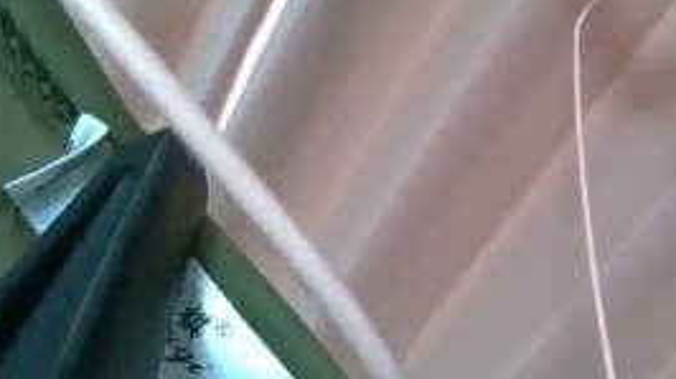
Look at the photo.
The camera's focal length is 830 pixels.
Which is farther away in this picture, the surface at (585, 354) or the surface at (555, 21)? surface at (585, 354)
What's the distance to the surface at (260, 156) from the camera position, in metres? 0.824
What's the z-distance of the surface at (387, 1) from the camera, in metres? 0.677
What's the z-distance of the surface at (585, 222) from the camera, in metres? 0.666
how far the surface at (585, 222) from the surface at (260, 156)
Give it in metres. 0.325
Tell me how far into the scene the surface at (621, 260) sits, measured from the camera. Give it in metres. 0.662
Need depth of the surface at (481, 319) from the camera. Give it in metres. 0.761
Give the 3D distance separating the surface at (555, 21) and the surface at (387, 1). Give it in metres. 0.142
